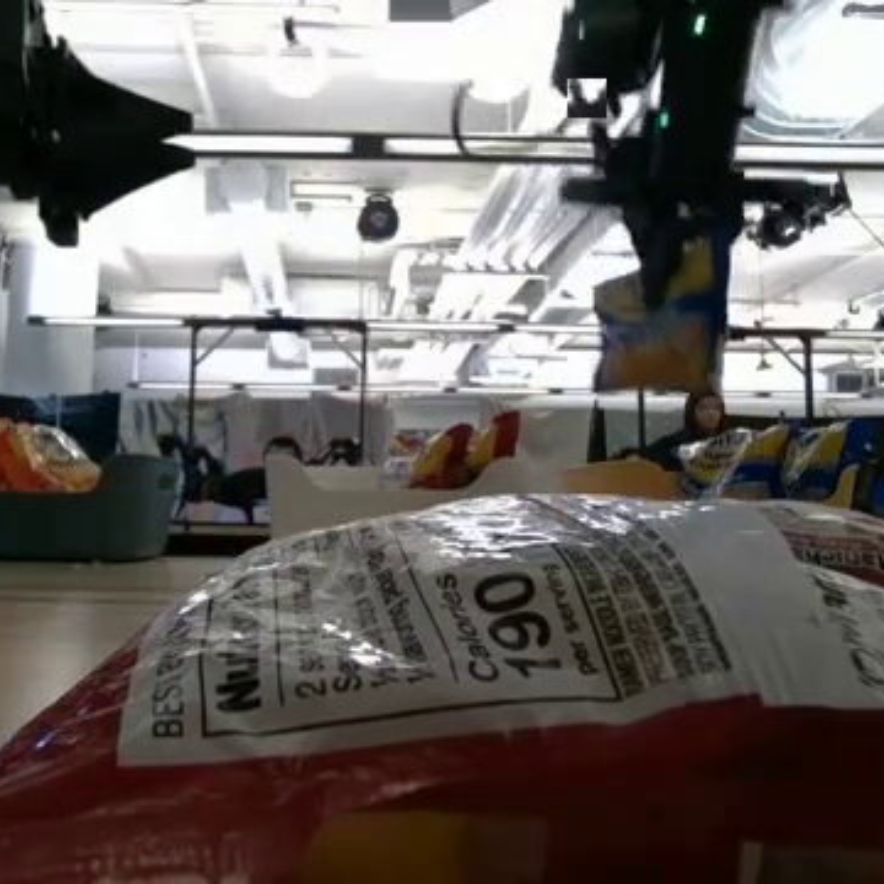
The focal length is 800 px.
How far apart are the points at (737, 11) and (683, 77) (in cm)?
4.7
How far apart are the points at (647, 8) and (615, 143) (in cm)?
9.0
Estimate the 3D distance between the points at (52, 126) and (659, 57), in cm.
42.7
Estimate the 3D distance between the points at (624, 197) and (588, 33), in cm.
13.3
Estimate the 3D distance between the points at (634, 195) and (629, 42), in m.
0.112
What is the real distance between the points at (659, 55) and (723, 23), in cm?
5.9
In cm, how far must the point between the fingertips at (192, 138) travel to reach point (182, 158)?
1.6
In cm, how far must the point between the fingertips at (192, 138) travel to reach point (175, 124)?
2.3
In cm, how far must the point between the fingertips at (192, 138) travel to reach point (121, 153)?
4.7
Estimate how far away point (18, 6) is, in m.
0.373
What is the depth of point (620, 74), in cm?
57.4
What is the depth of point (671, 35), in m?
0.547
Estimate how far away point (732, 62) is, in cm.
52.9
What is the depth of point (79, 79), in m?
0.432
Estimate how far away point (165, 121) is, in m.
0.450
